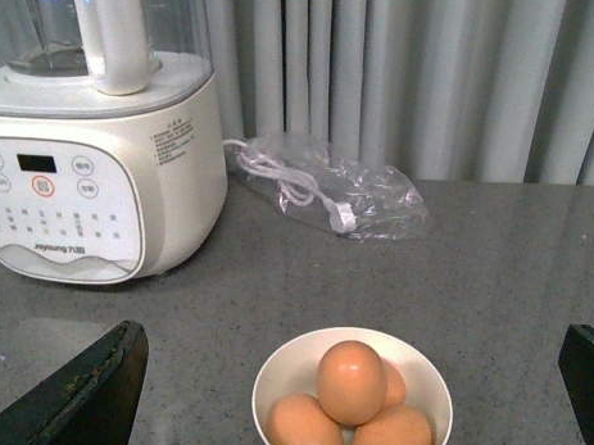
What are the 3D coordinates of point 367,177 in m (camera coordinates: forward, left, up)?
(0.568, -0.079, 0.050)

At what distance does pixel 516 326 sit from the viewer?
0.43 meters

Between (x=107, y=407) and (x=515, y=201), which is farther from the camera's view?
(x=515, y=201)

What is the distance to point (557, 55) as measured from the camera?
60.5cm

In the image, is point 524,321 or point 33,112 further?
point 524,321

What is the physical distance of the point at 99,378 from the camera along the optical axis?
8.2 centimetres

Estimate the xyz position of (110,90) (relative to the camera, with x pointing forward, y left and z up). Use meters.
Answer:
(0.388, 0.141, 0.100)

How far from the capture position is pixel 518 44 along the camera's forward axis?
0.59 metres

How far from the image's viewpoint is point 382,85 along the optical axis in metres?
0.61

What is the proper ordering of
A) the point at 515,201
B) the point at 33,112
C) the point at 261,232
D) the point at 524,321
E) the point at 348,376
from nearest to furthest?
the point at 348,376, the point at 33,112, the point at 524,321, the point at 261,232, the point at 515,201

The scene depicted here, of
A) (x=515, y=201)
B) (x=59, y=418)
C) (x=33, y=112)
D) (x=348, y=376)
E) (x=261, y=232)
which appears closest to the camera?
(x=59, y=418)

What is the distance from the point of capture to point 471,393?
1.198 feet

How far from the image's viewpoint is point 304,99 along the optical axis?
634mm

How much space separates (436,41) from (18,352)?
531 mm

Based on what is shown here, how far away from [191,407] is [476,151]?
51.0cm

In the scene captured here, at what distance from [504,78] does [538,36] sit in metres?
0.06

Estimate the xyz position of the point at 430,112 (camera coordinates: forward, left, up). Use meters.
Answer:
(0.641, -0.168, 0.139)

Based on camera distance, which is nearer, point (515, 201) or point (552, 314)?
point (552, 314)

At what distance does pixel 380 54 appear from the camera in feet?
1.94

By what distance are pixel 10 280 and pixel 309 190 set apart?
0.32 m

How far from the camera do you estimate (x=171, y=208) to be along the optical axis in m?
0.43

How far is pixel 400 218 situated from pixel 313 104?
0.20 meters

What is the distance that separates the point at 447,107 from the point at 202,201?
0.34m
